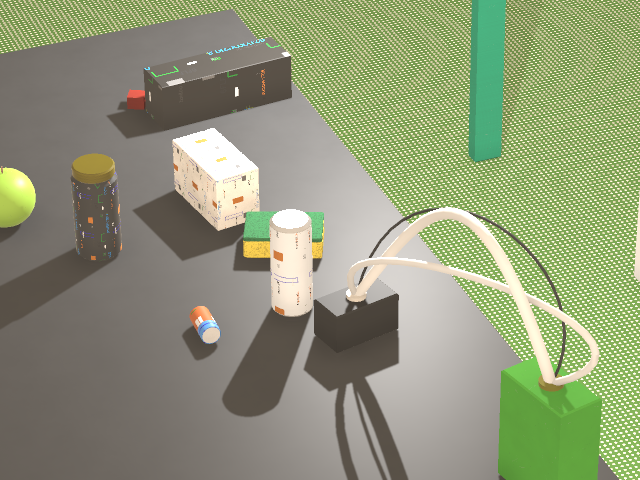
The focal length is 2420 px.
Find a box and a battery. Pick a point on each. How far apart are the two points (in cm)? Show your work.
Box: pixel (215, 178), depth: about 322.9 cm
Battery: pixel (205, 325), depth: about 303.5 cm
Difference across the image: about 18.9 cm
Depth difference = 322.9 - 303.5 = 19.4 cm
Distance = sqrt(difference across the image^2 + depth difference^2) = sqrt(18.9^2 + 19.4^2) = 27.1 cm
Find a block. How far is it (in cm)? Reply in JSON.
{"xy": [136, 99], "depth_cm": 354.4}
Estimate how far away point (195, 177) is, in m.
3.283
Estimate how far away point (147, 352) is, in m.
3.031
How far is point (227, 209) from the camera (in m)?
3.258
